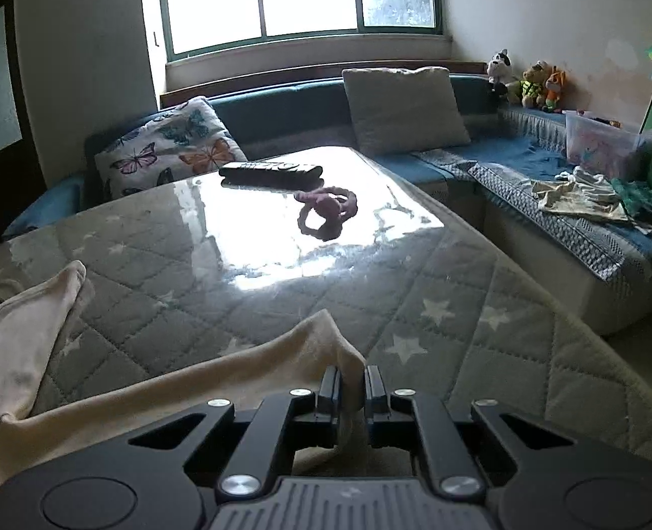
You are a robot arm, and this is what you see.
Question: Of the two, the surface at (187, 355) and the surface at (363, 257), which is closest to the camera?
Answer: surface at (187, 355)

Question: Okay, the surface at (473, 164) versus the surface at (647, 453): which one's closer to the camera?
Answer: surface at (647, 453)

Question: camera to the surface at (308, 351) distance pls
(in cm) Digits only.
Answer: 17.9

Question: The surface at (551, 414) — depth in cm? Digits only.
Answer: 15.5

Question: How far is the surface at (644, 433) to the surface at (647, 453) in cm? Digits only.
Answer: 1.3

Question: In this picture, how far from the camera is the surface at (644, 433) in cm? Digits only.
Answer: 12.7

